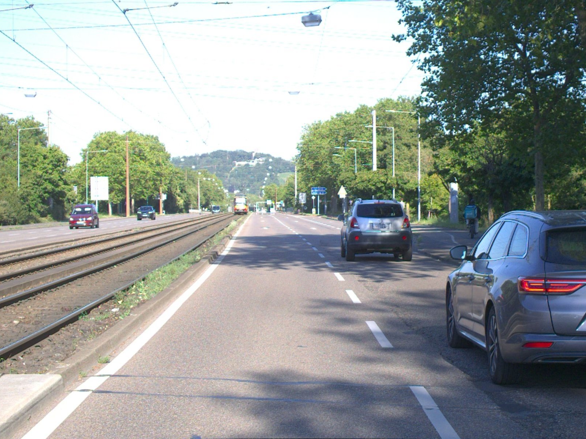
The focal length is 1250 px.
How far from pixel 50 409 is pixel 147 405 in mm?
866

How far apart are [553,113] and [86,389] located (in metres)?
36.6

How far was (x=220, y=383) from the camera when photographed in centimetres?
1092

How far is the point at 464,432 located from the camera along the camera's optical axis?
8536 millimetres

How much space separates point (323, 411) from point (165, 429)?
4.39ft

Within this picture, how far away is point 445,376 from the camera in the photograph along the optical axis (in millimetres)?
11432

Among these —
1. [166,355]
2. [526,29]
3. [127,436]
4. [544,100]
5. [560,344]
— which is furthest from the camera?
[544,100]

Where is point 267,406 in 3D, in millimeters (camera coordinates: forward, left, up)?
(9461, 191, -1405)

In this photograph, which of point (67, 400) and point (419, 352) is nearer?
point (67, 400)

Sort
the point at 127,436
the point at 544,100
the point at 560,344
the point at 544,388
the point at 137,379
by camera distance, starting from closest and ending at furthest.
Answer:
the point at 127,436, the point at 560,344, the point at 544,388, the point at 137,379, the point at 544,100

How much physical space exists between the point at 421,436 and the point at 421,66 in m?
35.9

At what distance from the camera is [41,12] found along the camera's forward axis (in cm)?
2660

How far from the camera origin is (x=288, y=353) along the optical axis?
13.2 meters

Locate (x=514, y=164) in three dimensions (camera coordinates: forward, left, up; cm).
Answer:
(5291, -937, 233)

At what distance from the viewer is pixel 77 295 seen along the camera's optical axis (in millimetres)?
23382

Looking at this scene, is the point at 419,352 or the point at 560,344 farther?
the point at 419,352

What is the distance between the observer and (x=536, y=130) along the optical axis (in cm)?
4375

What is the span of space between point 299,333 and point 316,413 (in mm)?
6112

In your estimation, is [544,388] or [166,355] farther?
[166,355]

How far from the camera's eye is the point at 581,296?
29.1 ft

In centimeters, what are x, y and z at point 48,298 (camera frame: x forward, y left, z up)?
(2154, 418, -135)

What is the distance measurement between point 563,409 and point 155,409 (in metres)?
3.08

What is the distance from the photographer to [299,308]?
1890 cm
